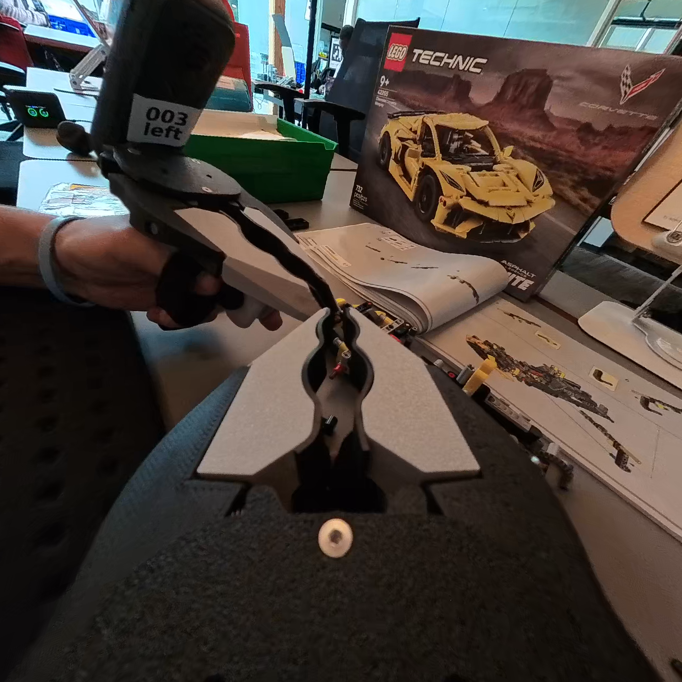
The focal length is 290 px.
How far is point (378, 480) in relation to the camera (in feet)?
0.239

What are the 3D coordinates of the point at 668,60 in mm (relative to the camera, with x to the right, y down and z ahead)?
(305, -261, 267)

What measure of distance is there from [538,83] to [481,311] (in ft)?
0.879

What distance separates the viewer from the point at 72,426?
16.3cm

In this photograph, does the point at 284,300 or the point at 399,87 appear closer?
the point at 284,300

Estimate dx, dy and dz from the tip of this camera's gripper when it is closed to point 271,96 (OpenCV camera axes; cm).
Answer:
(-85.8, -301.2, 338.4)

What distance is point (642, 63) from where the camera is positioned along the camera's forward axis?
0.910ft

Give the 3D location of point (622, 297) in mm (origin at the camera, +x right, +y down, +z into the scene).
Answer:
(2135, -327, 2168)

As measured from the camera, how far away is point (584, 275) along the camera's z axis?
7.990 ft

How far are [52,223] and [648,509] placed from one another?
465mm

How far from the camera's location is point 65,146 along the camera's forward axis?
51.0cm

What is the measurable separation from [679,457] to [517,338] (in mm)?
166

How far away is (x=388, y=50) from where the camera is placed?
43.9cm

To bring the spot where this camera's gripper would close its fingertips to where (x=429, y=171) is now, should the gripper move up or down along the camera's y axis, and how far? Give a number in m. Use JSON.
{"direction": "up", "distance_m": 0.254}

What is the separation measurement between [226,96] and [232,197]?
1139mm

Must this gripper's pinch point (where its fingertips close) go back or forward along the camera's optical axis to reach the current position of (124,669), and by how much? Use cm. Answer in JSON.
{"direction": "back", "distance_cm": 11.5}

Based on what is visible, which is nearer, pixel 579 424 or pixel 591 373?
pixel 579 424

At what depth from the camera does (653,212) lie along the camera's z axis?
0.314 m

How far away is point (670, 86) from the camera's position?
27.1cm

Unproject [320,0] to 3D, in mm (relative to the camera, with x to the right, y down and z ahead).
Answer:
(-293, -4801, 4035)

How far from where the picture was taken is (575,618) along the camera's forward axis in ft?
0.135

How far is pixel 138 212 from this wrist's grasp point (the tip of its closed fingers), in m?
0.111

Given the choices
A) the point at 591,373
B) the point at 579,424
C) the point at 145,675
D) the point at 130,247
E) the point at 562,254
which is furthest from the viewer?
the point at 562,254

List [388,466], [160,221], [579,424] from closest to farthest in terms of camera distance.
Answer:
[388,466] < [160,221] < [579,424]

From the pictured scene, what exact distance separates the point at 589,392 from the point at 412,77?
48.9 centimetres

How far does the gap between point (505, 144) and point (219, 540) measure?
496 millimetres

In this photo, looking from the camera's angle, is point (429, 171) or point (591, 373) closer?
point (591, 373)
